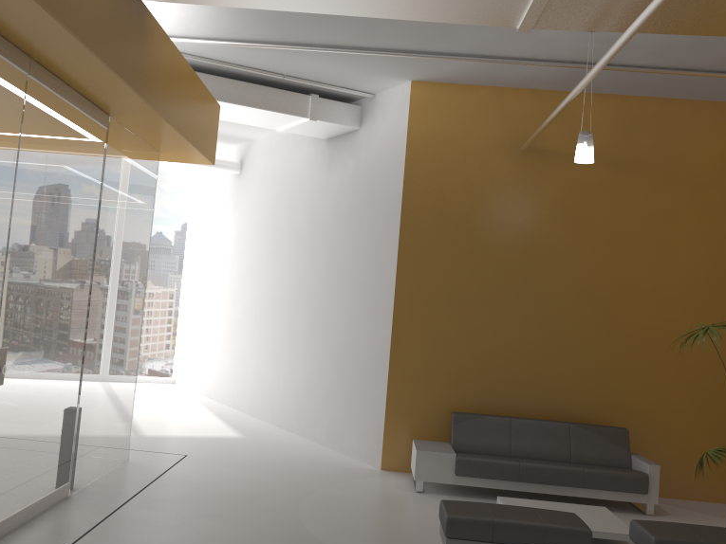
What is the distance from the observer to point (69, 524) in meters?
6.27

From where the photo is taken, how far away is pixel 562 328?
31.7 feet

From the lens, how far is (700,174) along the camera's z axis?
9.73 m

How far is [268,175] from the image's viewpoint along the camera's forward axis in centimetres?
1341

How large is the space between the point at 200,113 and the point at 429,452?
4.18 metres

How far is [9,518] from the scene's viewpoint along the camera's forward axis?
5906 mm

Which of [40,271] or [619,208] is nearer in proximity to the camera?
[40,271]

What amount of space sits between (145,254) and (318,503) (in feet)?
10.3

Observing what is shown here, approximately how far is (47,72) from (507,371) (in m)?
6.00

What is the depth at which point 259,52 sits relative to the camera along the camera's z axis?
9125mm

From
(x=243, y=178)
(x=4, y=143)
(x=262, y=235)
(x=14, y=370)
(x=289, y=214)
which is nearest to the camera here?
(x=4, y=143)

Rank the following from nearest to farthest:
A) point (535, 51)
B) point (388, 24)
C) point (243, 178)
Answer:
1. point (388, 24)
2. point (535, 51)
3. point (243, 178)

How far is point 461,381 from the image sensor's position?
9.65 meters

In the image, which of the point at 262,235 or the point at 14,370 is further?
the point at 262,235

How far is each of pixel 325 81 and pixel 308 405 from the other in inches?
169

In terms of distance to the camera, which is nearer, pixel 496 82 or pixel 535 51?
pixel 535 51

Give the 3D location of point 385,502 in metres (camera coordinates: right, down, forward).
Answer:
(0.21, 2.16, 8.01)

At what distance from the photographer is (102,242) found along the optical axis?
7332 mm

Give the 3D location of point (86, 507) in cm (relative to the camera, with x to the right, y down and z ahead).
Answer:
(-224, 191, 679)

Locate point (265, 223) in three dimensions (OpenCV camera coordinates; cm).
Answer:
(-156, -78, 1332)

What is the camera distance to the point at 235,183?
14693 millimetres

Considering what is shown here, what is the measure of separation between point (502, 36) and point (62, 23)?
4576 mm

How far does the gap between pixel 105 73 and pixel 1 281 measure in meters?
1.61
